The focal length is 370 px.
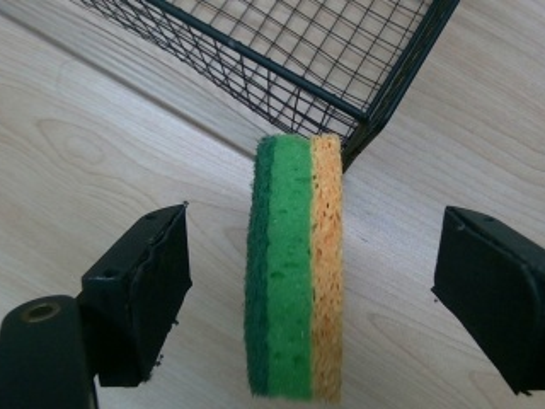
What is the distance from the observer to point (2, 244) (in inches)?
8.09

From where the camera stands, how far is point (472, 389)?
18.7 centimetres

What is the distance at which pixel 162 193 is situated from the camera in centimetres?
20.6

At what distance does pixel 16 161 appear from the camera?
212 millimetres

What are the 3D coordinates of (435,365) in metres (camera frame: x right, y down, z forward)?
(0.085, 0.084, 0.189)

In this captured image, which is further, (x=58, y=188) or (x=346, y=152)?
(x=58, y=188)

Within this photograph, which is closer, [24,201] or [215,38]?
[215,38]

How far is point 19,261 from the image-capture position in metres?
0.204

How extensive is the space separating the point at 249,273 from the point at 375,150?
0.132 meters

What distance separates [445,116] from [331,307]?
15.8 centimetres

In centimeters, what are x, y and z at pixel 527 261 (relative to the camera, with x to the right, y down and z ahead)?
(4.9, 1.1, 6.9)

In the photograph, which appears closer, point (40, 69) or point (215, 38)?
point (215, 38)

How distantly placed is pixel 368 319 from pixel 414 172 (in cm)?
8.4

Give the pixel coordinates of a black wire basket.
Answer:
[304,51]

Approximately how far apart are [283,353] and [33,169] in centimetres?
18.8

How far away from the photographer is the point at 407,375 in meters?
0.189

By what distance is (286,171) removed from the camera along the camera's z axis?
10.9 centimetres

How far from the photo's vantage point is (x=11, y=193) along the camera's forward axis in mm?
209
